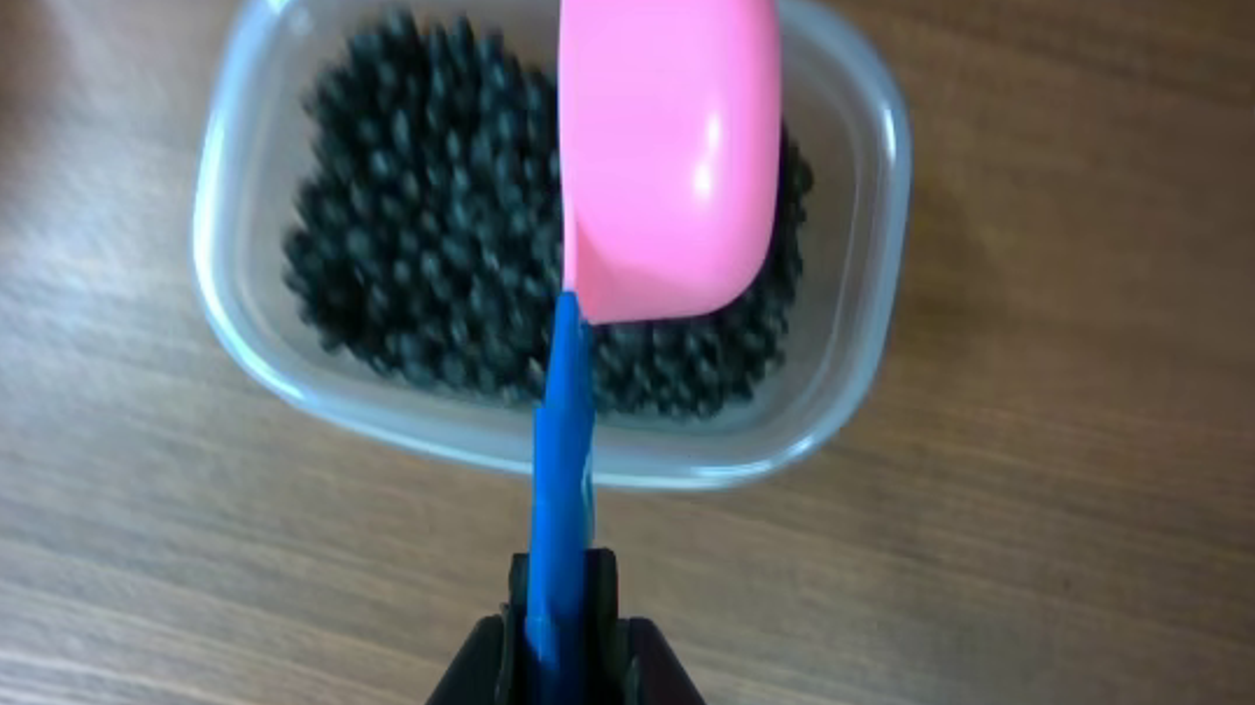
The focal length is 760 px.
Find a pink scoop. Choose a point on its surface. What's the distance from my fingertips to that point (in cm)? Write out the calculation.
Where the fingertips would meet: pixel (568, 657), depth ≈ 9.5 cm
Pink scoop: pixel (668, 31), depth ≈ 11.8 cm
Forward = object depth - fingertip depth = 11.8 - 9.5 = 2.3 cm
Right of the fingertips ≈ 1.6 cm
Down from the fingertips ≈ -8.9 cm
Total distance = √(forward² + right² + down²) = √(2.3² + 1.6² + (-8.9)²) = 9.3 cm
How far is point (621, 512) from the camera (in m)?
0.24
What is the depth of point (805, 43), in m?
0.18
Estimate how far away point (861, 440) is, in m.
0.25
